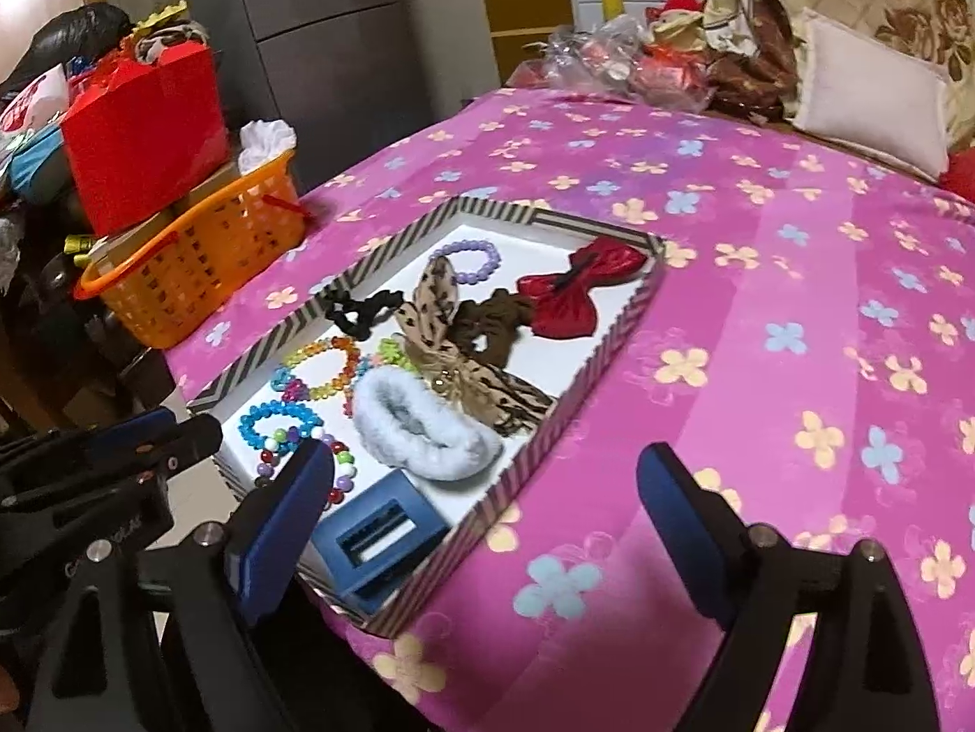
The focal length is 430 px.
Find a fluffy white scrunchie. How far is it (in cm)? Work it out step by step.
Pixel: (402, 420)
Edges: (394, 466), (441, 399)
Apparent span = √((441 − 394)² + (466 − 399)²) = 82 px
Real span ≈ 4.4 cm
Distance from the camera = focal length × real span ÷ apparent span = 430 × 4.4 ÷ 82 = 23.1 cm
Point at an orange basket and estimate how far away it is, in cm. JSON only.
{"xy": [208, 253], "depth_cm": 40.4}
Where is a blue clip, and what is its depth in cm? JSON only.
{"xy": [386, 505], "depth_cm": 20.0}
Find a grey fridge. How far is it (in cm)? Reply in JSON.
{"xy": [278, 23], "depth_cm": 85.2}
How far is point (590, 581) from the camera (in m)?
0.176
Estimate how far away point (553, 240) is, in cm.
38.0
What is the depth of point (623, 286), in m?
0.326
